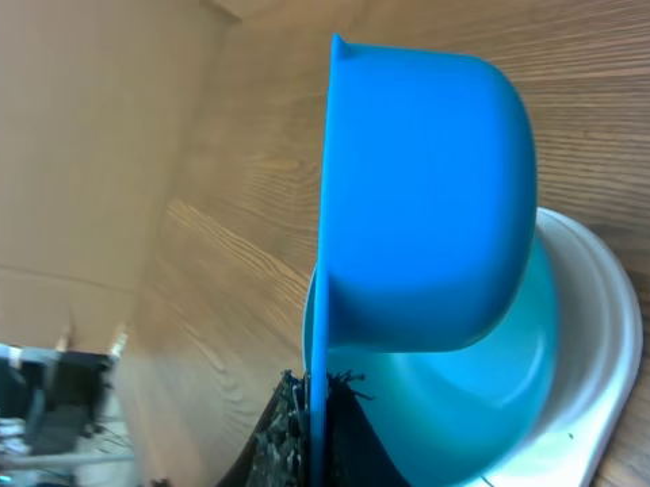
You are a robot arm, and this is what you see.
Question: Order the surface at 601,340 and the surface at 332,30 by distance to the camera: which is closest?
Answer: The surface at 601,340 is in front.

Question: Which object, the surface at 645,168 or the surface at 489,125, has more distance to the camera?
Answer: Looks like the surface at 645,168.

Question: Tell me how far into the scene the surface at 397,106 sits, measured from the camera.
Answer: I'd say 104 millimeters.

Question: Quick one: the surface at 214,438 or the surface at 321,411, which is farther out from the camera?
Answer: The surface at 214,438 is deeper.

